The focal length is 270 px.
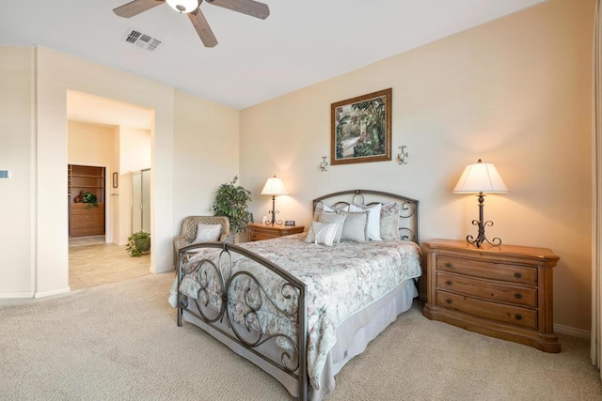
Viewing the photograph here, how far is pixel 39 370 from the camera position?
6.33ft

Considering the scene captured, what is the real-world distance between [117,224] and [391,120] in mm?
7310

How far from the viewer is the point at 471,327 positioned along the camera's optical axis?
2.49 metres

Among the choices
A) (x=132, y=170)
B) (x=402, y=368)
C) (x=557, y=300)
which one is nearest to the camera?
(x=402, y=368)

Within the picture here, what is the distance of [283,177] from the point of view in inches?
194

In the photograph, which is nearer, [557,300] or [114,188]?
[557,300]

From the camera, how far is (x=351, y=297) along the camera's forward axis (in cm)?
193

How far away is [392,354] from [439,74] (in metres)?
3.06

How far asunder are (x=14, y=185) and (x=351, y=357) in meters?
4.43

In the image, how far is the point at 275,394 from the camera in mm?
1697

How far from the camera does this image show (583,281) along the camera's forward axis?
2387mm

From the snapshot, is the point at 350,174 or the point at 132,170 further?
the point at 132,170

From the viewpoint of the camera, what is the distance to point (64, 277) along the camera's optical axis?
3535mm

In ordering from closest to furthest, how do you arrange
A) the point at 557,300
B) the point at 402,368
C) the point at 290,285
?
the point at 290,285
the point at 402,368
the point at 557,300

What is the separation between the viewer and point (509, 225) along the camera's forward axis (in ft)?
8.95

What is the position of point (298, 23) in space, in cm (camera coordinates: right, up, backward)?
(-3, 190, -286)

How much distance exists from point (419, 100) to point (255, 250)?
269 centimetres

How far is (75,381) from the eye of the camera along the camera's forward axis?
5.96ft

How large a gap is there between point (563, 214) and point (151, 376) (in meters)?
3.71

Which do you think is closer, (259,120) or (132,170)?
(259,120)

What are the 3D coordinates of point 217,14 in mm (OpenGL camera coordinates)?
(-845, 1891, -2699)

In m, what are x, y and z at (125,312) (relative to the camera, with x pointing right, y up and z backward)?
(-1.93, -1.23, -2.92)

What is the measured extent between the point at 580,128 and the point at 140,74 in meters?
5.43
